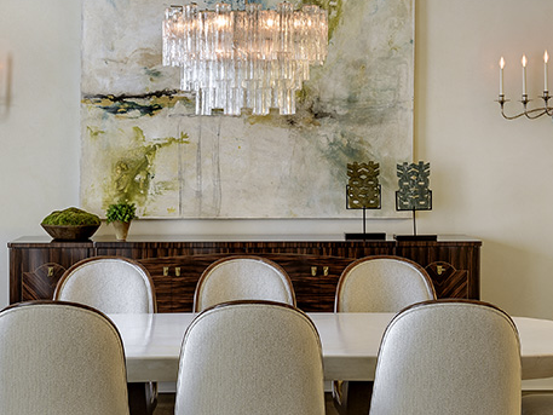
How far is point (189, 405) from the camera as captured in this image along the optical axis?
245 cm

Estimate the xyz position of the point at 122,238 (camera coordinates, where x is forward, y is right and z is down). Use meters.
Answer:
(4.72, -0.86, 0.18)

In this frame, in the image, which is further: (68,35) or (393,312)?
(68,35)

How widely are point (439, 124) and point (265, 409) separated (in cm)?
304

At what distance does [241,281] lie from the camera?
12.4 ft

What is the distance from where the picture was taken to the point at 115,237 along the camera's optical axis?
4.94 meters

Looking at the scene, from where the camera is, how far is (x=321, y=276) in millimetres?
4647

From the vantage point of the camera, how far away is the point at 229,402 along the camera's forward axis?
2426 millimetres

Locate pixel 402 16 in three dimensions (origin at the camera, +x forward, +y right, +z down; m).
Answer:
(5.06, 0.74, -1.12)

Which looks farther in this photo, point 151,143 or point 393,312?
point 151,143

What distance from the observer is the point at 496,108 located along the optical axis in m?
5.12

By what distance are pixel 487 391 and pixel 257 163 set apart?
275 centimetres

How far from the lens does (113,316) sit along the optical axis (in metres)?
3.48

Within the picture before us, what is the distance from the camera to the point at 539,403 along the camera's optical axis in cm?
309

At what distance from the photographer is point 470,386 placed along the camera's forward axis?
247cm

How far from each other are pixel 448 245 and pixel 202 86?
1929mm

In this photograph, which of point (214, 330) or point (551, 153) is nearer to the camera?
point (214, 330)

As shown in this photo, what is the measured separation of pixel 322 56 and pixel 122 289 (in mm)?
1317

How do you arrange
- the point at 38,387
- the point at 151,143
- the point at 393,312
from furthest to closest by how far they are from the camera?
1. the point at 151,143
2. the point at 393,312
3. the point at 38,387

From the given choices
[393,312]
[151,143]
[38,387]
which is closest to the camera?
[38,387]

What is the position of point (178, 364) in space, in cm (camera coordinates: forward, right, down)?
(264, -30, 49)

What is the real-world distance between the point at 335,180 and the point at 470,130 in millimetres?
853

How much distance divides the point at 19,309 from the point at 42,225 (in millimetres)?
2380
